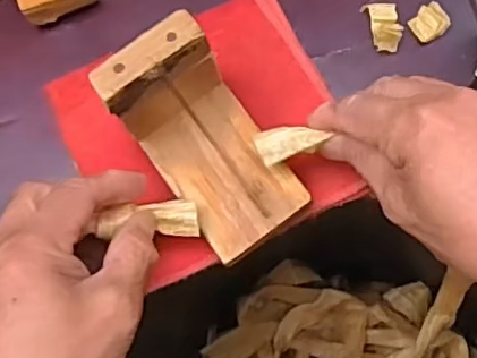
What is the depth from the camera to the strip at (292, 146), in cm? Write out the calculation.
Edges: (261, 157), (334, 133)
Actual size across the line of sight ≈ 4.1 cm
Size in the image = √((334 - 261)² + (157 - 133)²) = 77 px
Focal length ≈ 670 px
Distance from the camera = focal length × actual size / size in the image = 670 × 4.1 / 77 = 35.7 cm
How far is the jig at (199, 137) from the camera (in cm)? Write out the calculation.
Edges: (132, 41), (268, 236)
Actual size across the line of sight ≈ 12.6 cm
Size in the image = √((268 - 132)² + (236 - 41)²) = 238 px
Distance from the camera = focal length × actual size / size in the image = 670 × 12.6 / 238 = 35.5 cm
